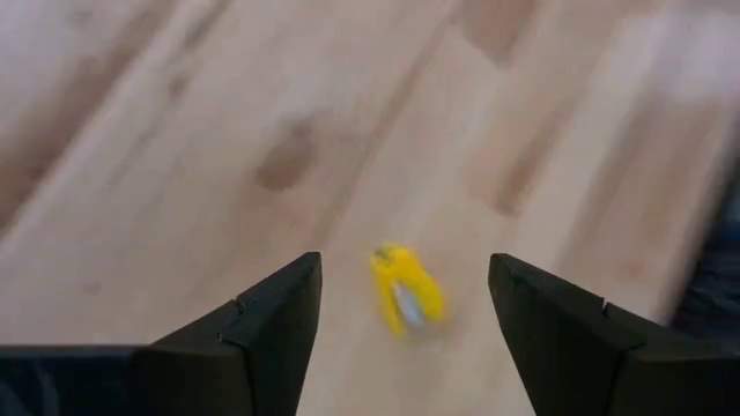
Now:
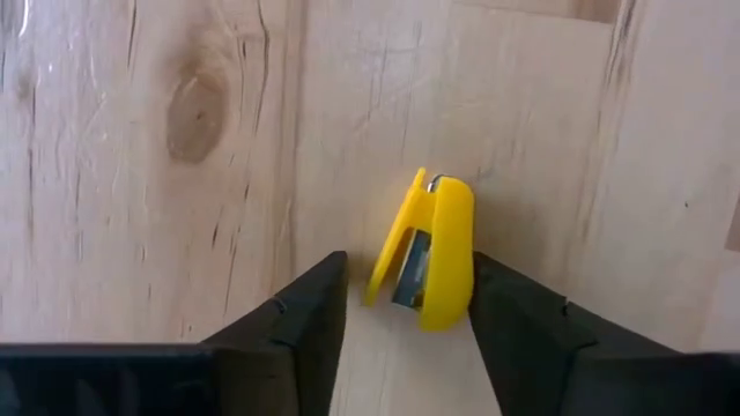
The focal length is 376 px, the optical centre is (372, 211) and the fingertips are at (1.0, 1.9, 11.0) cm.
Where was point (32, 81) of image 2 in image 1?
[184, 86]
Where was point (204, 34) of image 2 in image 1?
[319, 121]
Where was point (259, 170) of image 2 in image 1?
[311, 213]
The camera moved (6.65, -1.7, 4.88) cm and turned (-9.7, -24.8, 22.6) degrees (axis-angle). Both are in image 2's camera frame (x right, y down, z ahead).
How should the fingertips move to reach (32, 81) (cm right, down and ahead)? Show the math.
Match in image 1: (184, 86)
Lens distortion: small
Without the rotation = (184, 86) rotated by (9.7, 24.8, -22.6) degrees = (311, 81)
Parallax in x = 311 − 32 = 279 px
Pixels from centre = 311 − 372 = -61 px
Depth = (focal length × move right − pixels from centre × move ahead) ÷ parallax = (376 × 6.65 − (-61) × 4.88) ÷ 279 = (2500.4 − (-297.68)) ÷ 279 = 2798.08 ÷ 279 = 10.0 cm
Right of the camera ≈ -9.2 cm
Down from the camera ≈ -3.5 cm
From the fingertips = (right, down, depth) − fingertips = (-9.2, -3.5, 10.0) − (1.0, 1.9, 11.0) = (-10.2, -5.4, -1.0) cm
Between the fingers? no
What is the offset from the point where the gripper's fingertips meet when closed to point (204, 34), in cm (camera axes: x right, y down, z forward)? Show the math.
Match in image 1: (319, 121)
Lens distortion: small
Without the rotation = (319, 121) rotated by (9.7, 24.8, -22.6) degrees = (436, 46)
Parallax in x = 436 − 204 = 232 px
Pixels from centre = 436 − 372 = 64 px
Depth = (focal length × move right − pixels from centre × move ahead) ÷ parallax = (376 × 6.65 − 64 × 4.88) ÷ 232 = (2500.4 − 312.32) ÷ 232 = 2188.08 ÷ 232 = 9.4 cm
Right of the camera = (x − centre x) × depth ÷ focal length = (204 − 372) × 9.4 ÷ 376 = -4.2 cm
Down from the camera = (y − centre y) × depth ÷ focal length = (34 − 211) × 9.4 ÷ 376 = -4.4 cm
From the fingertips = (right, down, depth) − fingertips = (-4.2, -4.4, 9.4) − (1.0, 1.9, 11.0) = (-5.2, -6.3, -1.6) cm
Between the fingers? no
